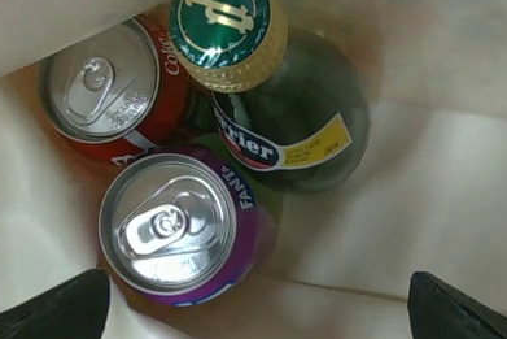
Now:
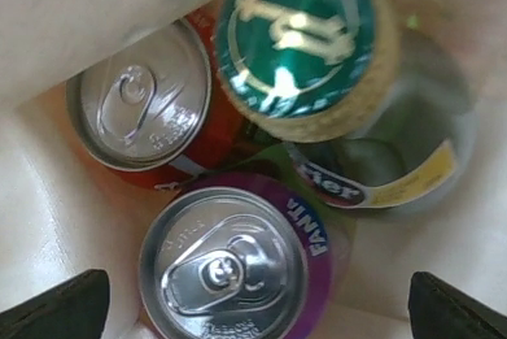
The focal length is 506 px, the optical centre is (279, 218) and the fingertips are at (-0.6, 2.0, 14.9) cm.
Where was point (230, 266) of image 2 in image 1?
[175, 217]
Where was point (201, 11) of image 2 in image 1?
[151, 15]
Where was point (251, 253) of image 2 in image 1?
[192, 207]
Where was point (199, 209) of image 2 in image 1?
[150, 173]
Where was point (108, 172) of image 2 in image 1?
[70, 146]
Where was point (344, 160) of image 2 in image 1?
[259, 118]
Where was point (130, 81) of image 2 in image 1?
[93, 70]
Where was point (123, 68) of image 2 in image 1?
[87, 60]
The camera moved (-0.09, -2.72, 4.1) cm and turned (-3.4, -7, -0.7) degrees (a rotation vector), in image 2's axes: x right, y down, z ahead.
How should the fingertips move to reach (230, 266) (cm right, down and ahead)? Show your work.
Match in image 1: (175, 217)
Lens distortion: small
Without the rotation = (175, 217) rotated by (3.4, 7, 0.7) degrees = (238, 186)
Parallax in y = 186 - 266 = -80 px
Pixels from centre = 186 - 218 = -32 px
Depth = (focal length × move down - pixels from centre × move ahead) / parallax = (506 × (-2.72) - (-32) × 4.1) / (-80) = (-1376.32 - (-131.2)) / (-80) = -1245.12 / (-80) = 15.6 cm
Right of the camera = (x - centre x) × depth / focal length = (230 - 279) × 15.6 / 506 = -1.5 cm
Down from the camera = (y - centre y) × depth / focal length = (266 - 218) × 15.6 / 506 = 1.5 cm
Offset = (right, down, depth) - fingertips = (-1.5, 1.5, 15.6) - (-0.6, 2.0, 14.9) = (-0.9, -0.5, 0.7) cm
Is that point where the fingertips would close? maybe
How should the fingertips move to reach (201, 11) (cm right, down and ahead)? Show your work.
Match in image 1: (151, 15)
Lens distortion: small
Without the rotation = (151, 15) rotated by (3.4, 7, 0.7) degrees = (215, -17)
Parallax in y = -17 - 11 = -28 px
Pixels from centre = -17 - 218 = -235 px
Depth = (focal length × move down - pixels from centre × move ahead) / parallax = (506 × (-2.72) - (-235) × 4.1) / (-28) = (-1376.32 - (-963.5)) / (-28) = -412.82 / (-28) = 14.7 cm
Right of the camera = (x - centre x) × depth / focal length = (201 - 279) × 14.7 / 506 = -2.3 cm
Down from the camera = (y - centre y) × depth / focal length = (11 - 218) × 14.7 / 506 = -6.0 cm
Offset = (right, down, depth) - fingertips = (-2.3, -6.0, 14.7) - (-0.6, 2.0, 14.9) = (-1.7, -8.0, -0.2) cm
Is that point where the fingertips would close? no
